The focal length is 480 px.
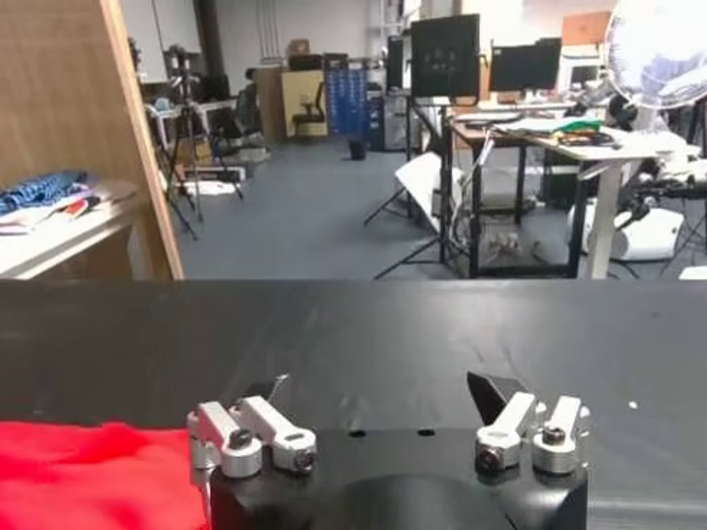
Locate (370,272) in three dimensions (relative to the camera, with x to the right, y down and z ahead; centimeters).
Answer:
(9.7, 4.5, 265.6)

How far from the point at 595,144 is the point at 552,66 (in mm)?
2501

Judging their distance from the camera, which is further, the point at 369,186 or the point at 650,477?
the point at 369,186

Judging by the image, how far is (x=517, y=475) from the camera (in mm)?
142

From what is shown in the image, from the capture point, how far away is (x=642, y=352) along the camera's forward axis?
45.1 centimetres

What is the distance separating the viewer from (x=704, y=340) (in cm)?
46.1

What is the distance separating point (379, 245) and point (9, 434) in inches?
107.07

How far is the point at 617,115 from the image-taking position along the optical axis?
95.48 inches

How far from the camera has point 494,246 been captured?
2.771m

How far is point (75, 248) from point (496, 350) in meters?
0.925

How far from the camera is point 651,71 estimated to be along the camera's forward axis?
128.6 cm

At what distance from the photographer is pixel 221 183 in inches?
188.68

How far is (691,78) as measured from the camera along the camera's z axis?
1.254 m

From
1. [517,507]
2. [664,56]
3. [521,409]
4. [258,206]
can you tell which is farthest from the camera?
[258,206]

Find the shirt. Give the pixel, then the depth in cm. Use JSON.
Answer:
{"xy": [39, 467], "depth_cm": 32.6}

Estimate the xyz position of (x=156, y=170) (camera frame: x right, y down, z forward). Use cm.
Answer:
(-46.0, -21.9, 111.2)

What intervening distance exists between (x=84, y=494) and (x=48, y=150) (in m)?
1.464

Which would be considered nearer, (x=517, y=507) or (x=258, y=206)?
(x=517, y=507)
